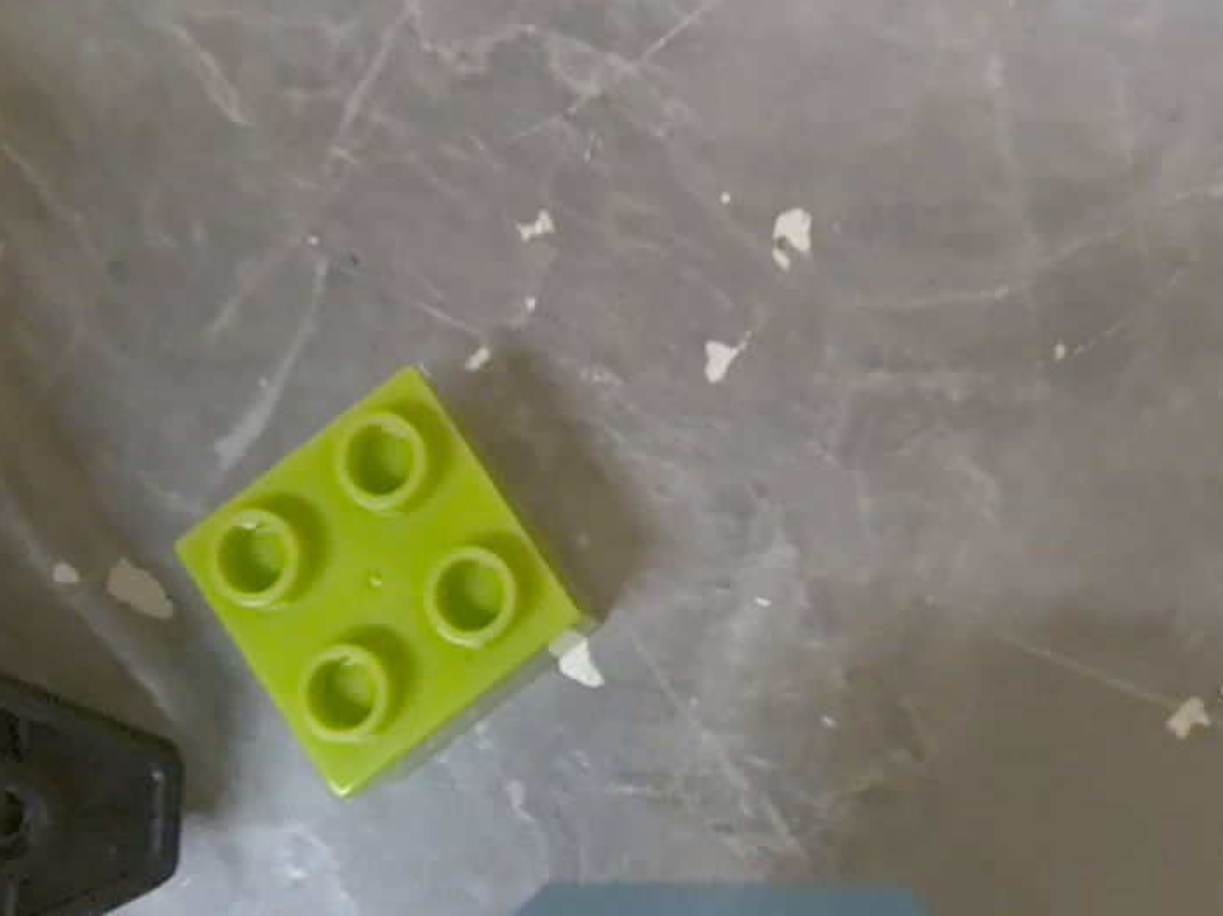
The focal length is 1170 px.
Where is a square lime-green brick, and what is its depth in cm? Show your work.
Location: (375, 575)
Endpoints: (288, 455), (470, 714)
Apparent size = √((470 - 288)² + (714 - 455)²) = 317 px
True size ≈ 3.2 cm
Depth = focal length · true size / apparent size = 1170 · 3.2 / 317 = 11.8 cm
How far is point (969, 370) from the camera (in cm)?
14.5
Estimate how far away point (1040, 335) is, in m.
0.145
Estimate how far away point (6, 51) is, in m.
0.147
